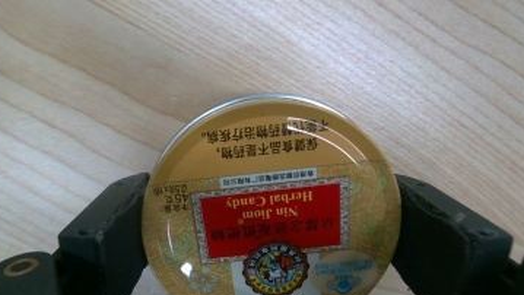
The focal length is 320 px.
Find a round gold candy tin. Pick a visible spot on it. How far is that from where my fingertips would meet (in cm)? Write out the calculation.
Where the fingertips would meet: pixel (265, 193), depth ≈ 11.2 cm
Round gold candy tin: pixel (272, 213), depth ≈ 7.1 cm
Forward = object depth - fingertip depth = 7.1 - 11.2 = -4.1 cm
Right of the fingertips ≈ -0.2 cm
Down from the fingertips ≈ 0.2 cm
Distance = √(forward² + right² + down²) = √((-4.1)² + (-0.2)² + 0.2²) = 4.1 cm
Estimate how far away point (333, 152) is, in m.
0.07
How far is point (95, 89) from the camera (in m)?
0.10
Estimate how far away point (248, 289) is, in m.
0.08
